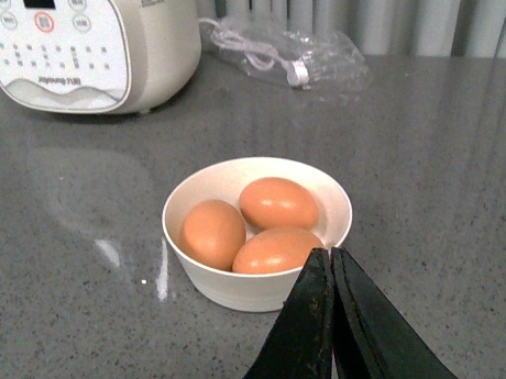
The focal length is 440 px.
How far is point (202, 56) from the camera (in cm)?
67.2
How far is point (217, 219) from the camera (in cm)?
27.3
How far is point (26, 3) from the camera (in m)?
0.396
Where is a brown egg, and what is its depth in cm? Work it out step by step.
Location: (277, 249)
Edge pixels: (237, 255), (322, 243)
Span in the image = sqrt((322 - 237)^2 + (255 - 243)^2) = 86 px
Actual span: about 5.1 cm
Depth = focal length * actual span / span in the image = 440 * 5.1 / 86 = 26.1 cm
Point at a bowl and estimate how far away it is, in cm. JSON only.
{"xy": [255, 293], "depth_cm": 23.9}
